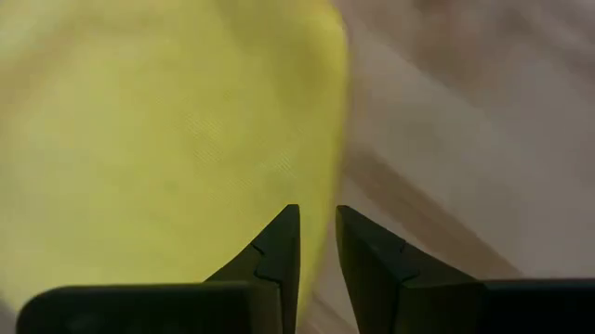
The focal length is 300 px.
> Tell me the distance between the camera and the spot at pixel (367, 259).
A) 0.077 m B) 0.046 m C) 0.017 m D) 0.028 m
A
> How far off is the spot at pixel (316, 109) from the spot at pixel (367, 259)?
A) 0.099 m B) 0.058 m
A
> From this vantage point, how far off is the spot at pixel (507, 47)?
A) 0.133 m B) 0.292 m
A
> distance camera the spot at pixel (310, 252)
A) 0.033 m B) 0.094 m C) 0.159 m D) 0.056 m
C
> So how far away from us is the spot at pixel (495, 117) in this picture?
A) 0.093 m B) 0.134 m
B
